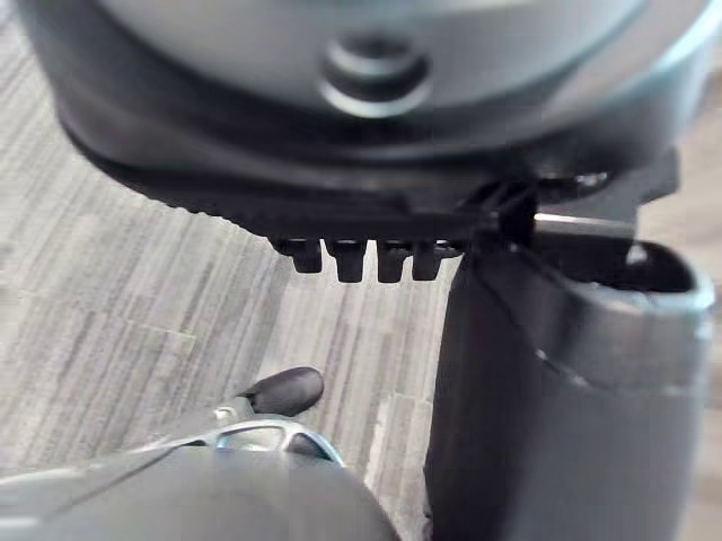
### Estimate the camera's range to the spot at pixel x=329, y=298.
Somewhere near 60.8 centimetres.

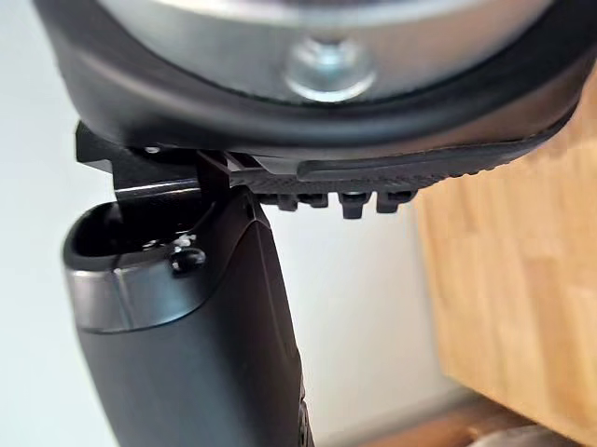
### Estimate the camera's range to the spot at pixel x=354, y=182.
Somewhere near 8.3 centimetres.

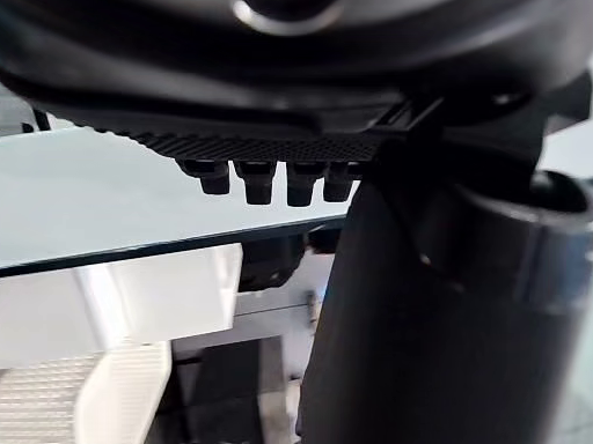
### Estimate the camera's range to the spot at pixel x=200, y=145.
Somewhere near 7.7 centimetres.

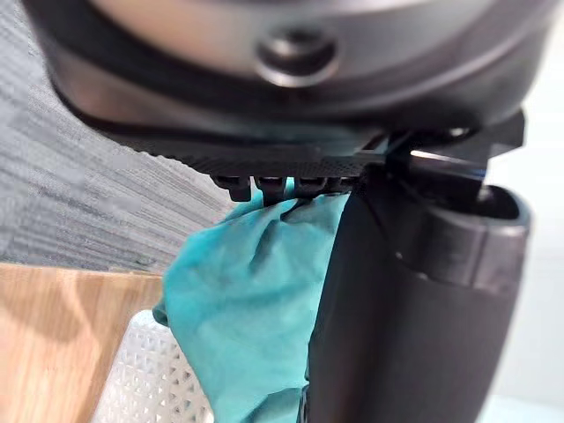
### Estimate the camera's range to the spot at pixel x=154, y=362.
Somewhere near 19.7 centimetres.

